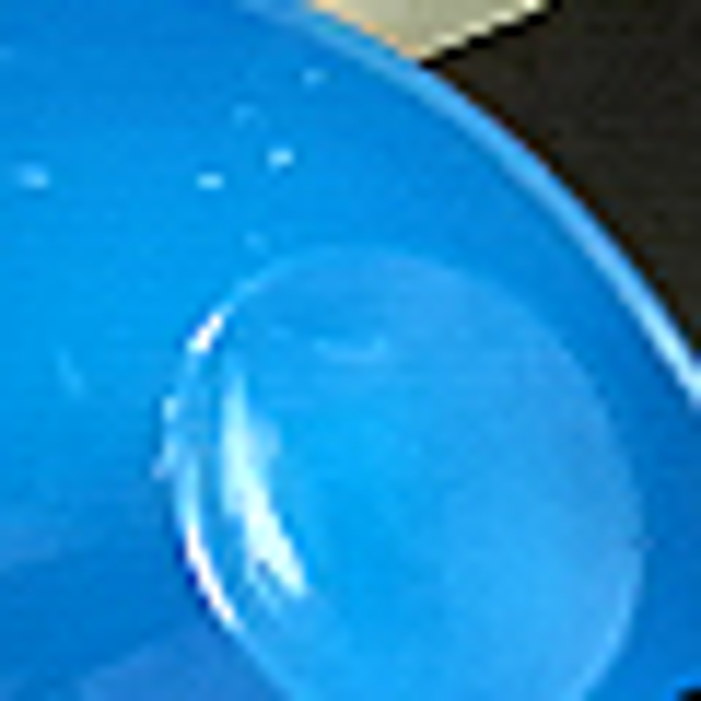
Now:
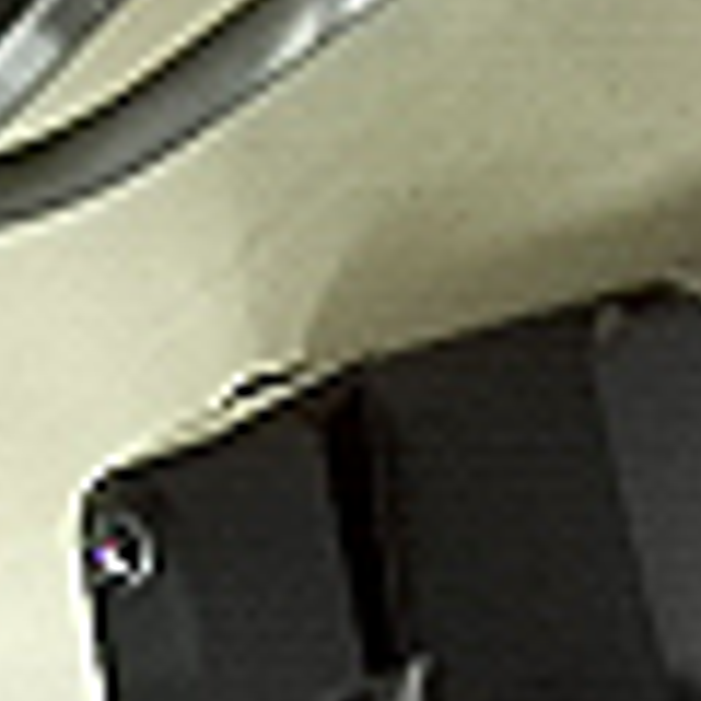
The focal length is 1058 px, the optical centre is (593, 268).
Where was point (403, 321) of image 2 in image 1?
hidden
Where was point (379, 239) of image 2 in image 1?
hidden
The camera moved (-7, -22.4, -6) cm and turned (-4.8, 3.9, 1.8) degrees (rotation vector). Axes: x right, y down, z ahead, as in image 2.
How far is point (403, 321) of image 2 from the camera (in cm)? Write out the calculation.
Same point in image 1: hidden, so can't triangulate
Depth ≈ 93.9 cm
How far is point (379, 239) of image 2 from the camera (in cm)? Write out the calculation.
Same point in image 1: hidden, so can't triangulate
Depth ≈ 93.8 cm
